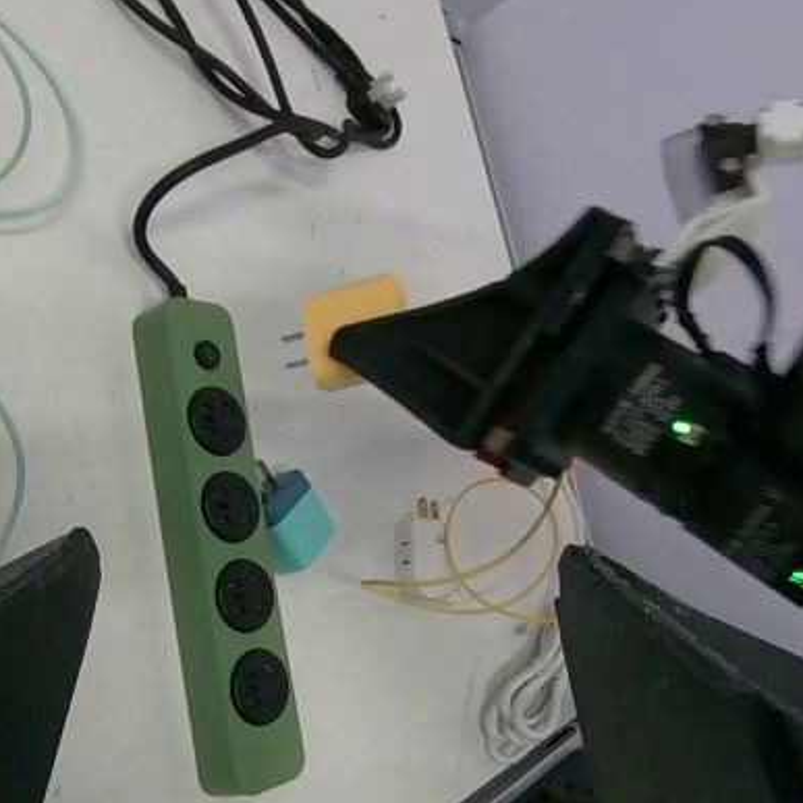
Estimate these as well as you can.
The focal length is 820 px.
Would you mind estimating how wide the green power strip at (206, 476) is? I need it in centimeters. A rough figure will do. 5 centimeters
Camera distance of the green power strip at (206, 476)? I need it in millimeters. 404 millimeters
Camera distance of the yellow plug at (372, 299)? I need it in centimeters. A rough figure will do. 34 centimeters
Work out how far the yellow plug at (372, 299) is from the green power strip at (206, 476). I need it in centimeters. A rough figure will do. 13 centimeters
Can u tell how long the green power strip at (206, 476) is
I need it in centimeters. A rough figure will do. 25 centimeters
